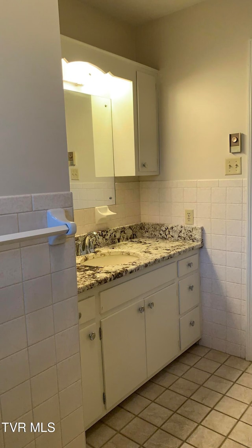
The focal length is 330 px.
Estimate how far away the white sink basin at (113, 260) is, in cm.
219.7
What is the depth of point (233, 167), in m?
2.207
